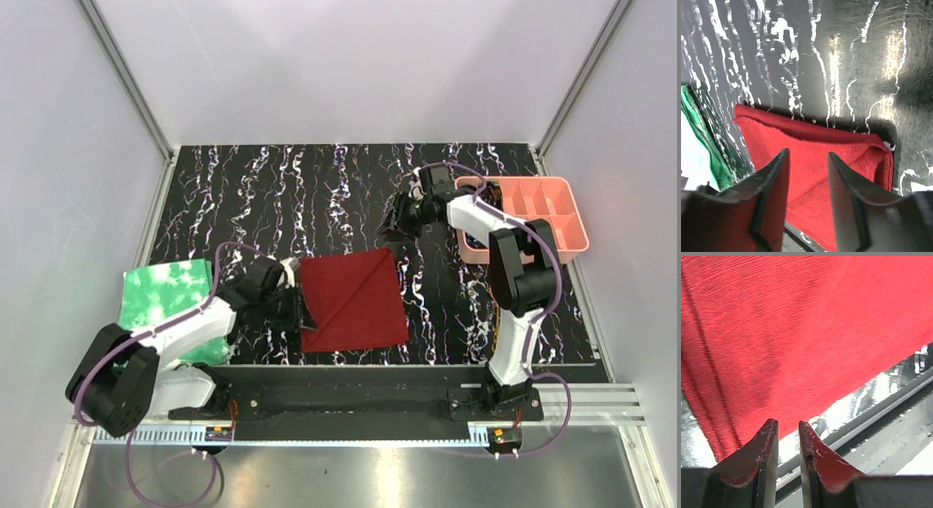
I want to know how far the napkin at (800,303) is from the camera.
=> 16.2 centimeters
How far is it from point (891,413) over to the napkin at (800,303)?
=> 21.8 centimeters
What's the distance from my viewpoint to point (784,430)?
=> 20.1 centimeters
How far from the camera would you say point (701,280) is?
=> 12.1 centimeters
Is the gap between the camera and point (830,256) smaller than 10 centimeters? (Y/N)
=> N
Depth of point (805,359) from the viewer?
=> 18.4 centimeters
